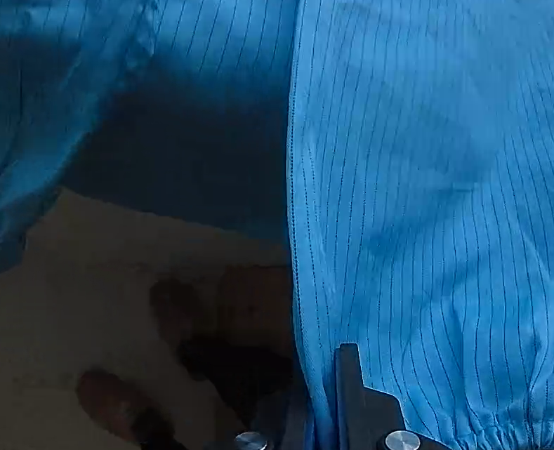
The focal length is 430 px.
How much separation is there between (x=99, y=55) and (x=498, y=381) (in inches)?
6.33

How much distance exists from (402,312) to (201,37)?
10.8 centimetres

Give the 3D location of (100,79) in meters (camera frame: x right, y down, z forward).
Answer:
(-0.052, -0.042, 0.113)

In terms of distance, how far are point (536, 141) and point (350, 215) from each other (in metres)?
0.10

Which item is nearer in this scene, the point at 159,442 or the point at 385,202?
the point at 385,202

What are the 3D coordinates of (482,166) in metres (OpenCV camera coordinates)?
(0.080, -0.024, 0.156)

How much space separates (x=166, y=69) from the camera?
12.0 centimetres

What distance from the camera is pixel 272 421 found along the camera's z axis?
0.09 metres

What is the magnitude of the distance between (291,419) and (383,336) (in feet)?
0.19

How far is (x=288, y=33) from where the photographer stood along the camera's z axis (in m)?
0.13

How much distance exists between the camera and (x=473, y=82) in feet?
0.51

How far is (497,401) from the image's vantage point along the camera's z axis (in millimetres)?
123

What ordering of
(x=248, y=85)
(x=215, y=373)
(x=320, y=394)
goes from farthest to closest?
(x=215, y=373)
(x=248, y=85)
(x=320, y=394)

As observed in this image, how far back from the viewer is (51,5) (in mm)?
92

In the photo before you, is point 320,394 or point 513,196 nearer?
point 320,394

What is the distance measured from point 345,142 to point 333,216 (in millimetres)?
24

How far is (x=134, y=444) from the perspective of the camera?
30.59 inches

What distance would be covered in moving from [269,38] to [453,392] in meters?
0.13

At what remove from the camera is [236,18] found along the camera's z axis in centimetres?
12.1

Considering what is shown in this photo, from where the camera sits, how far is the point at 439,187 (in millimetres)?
148

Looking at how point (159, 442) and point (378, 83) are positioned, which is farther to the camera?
point (159, 442)

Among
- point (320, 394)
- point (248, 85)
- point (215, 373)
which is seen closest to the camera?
point (320, 394)

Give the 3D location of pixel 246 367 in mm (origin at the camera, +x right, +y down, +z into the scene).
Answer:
(-53, 229, 673)
